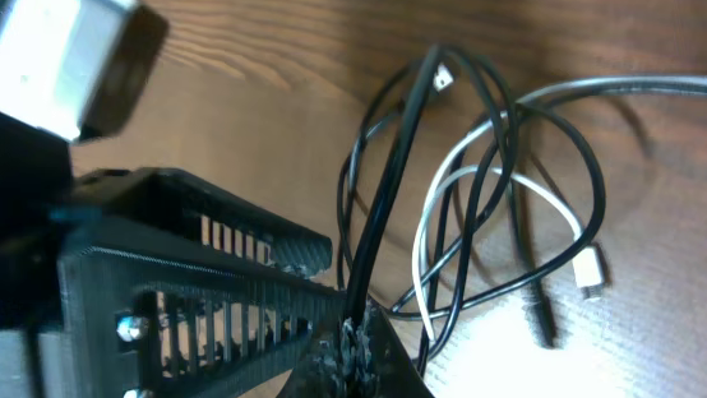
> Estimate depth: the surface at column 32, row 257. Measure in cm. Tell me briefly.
10.2 centimetres or so.
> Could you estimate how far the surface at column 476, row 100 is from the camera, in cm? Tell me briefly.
The camera is 23.3 centimetres from the surface at column 476, row 100.
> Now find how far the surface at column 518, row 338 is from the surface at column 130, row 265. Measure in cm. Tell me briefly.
That's roughly 19.8 centimetres.
